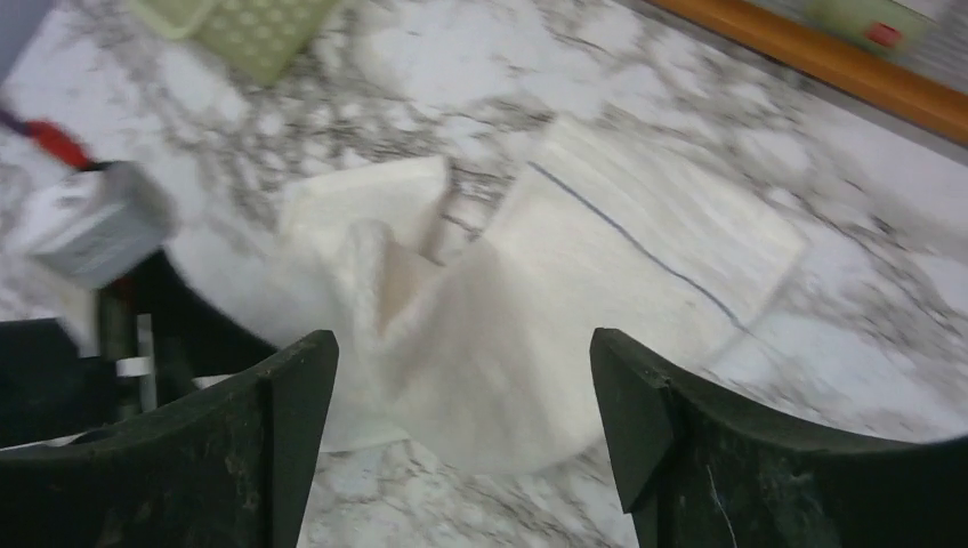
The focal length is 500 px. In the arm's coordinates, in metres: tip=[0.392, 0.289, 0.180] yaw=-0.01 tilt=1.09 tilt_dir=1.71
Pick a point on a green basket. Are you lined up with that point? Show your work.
Green basket: at (253, 31)
Spot straight below the gripper: (542, 357)
Offset right in the image ≈ -0.184 m
Offset up in the image ≈ 0.220 m
Image right, in the arm's axes = (cos(yaw), sin(yaw)) = (cos(-0.01), sin(-0.01)) = (1.000, -0.010)
Image up, in the arm's axes = (-sin(yaw), cos(yaw)) = (0.010, 1.000)
Move = offset right * image right + offset up * image up = -0.184 * (1.000, -0.010) + 0.220 * (0.010, 1.000) = (-0.182, 0.222) m
New position = tip + move = (0.392, 0.289) + (-0.182, 0.222) = (0.210, 0.511) m
Length of the move = sqrt((-0.182)^2 + 0.222^2) = 0.287 m
Lined up (within 0.02 m)? 0.287 >= 0.02, so no
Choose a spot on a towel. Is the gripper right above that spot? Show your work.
Towel: at (630, 244)
Spot straight below the gripper: (542, 357)
Offset right in the image ≈ 0.055 m
Offset up in the image ≈ 0.066 m
Image right, in the arm's axes = (cos(yaw), sin(yaw)) = (cos(-0.01), sin(-0.01)) = (1.000, -0.010)
Image up, in the arm's axes = (-sin(yaw), cos(yaw)) = (0.010, 1.000)
Move = offset right * image right + offset up * image up = 0.055 * (1.000, -0.010) + 0.066 * (0.010, 1.000) = (0.056, 0.065) m
New position = tip + move = (0.392, 0.289) + (0.056, 0.065) = (0.448, 0.354) m
Length of the move = sqrt(0.056^2 + 0.065^2) = 0.086 m
Lined up (within 0.02 m)? 0.086 >= 0.02, so no
